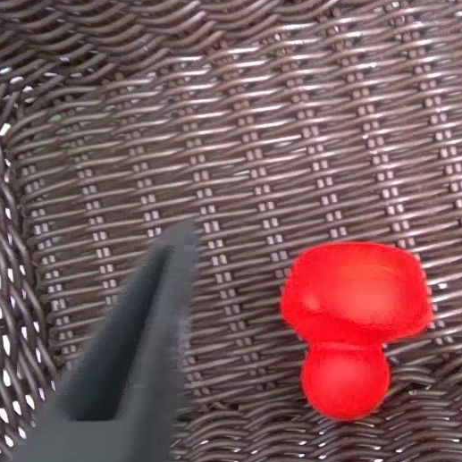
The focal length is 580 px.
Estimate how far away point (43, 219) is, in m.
0.210
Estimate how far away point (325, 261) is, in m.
0.172
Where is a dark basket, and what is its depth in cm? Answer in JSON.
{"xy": [14, 99], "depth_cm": 20.9}
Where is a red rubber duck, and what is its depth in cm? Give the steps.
Position in the image: (356, 289)
Edges: (339, 242), (382, 398)
Apparent size = sqrt((382 - 339)**2 + (398 - 242)**2) = 162 px
Actual size ~ 4.9 cm
Depth = focal length * actual size / apparent size = 580 * 4.9 / 162 = 17.5 cm
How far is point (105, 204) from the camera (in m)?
0.209
